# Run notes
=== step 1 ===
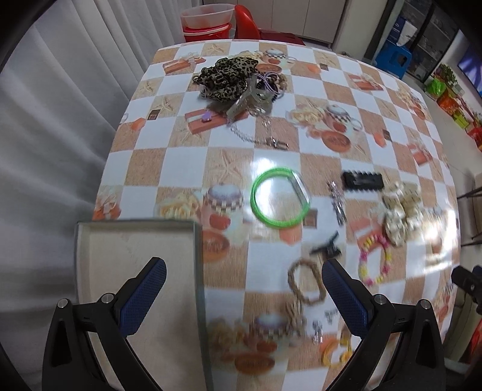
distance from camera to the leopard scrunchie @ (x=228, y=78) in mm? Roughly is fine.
240 mm or so.
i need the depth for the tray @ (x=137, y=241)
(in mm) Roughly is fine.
It's roughly 224 mm from the lens.
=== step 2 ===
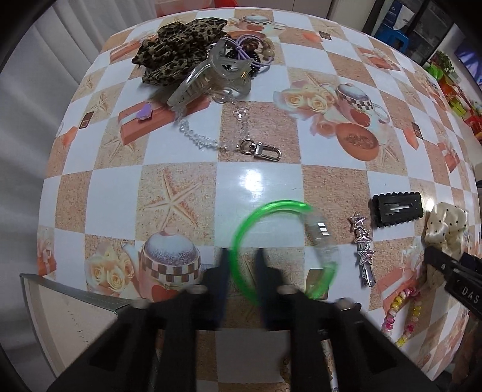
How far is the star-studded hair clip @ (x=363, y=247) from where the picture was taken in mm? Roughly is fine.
128 mm, roughly.
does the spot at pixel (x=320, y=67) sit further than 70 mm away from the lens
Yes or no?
yes
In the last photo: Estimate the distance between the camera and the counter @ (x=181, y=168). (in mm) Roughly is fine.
Roughly 140 mm from the viewpoint.
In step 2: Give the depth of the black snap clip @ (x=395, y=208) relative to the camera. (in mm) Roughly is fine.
Somewhere near 127 mm.
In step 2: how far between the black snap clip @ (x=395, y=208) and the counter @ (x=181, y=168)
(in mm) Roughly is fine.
Just about 193 mm.
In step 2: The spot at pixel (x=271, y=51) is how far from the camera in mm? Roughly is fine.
159 mm or so.
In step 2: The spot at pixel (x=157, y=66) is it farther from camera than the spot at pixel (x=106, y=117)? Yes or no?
no
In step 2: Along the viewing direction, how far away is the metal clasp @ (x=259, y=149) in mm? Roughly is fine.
Maybe 143 mm.
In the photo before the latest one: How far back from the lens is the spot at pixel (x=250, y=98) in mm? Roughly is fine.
The spot at pixel (x=250, y=98) sits about 253 mm away.
